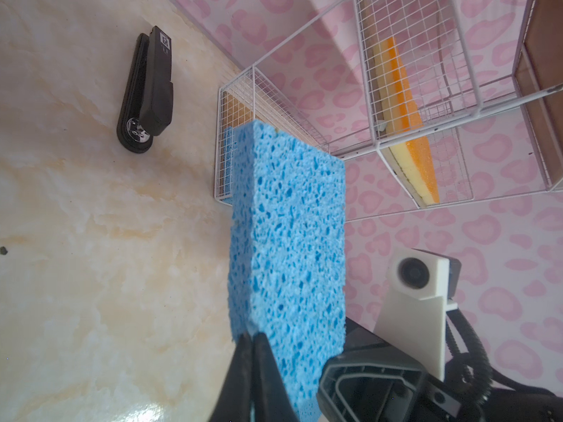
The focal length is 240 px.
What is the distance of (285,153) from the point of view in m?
0.11

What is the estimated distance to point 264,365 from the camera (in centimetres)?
7.4

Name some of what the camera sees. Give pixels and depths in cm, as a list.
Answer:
- black stapler [146, 91]: 24.8 cm

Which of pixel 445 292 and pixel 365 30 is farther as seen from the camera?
pixel 365 30

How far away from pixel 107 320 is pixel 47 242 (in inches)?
3.61

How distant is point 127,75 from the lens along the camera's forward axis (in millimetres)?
277

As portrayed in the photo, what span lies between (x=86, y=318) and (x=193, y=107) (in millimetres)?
300

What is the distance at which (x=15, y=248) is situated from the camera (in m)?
0.17

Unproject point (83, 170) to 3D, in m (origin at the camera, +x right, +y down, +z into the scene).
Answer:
(-0.208, -0.040, 0.223)

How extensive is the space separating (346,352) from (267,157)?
0.394ft

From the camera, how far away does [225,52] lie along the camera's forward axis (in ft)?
1.54

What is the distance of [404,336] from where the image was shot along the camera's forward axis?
0.643ft

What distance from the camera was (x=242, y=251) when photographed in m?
0.10

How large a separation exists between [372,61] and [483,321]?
677 millimetres

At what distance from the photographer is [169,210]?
0.988ft

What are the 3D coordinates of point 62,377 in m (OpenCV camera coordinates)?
(-0.196, 0.140, 0.188)

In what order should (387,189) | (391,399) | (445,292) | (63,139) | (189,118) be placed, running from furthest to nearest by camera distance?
(387,189) > (189,118) > (63,139) > (445,292) > (391,399)

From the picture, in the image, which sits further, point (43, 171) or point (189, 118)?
point (189, 118)
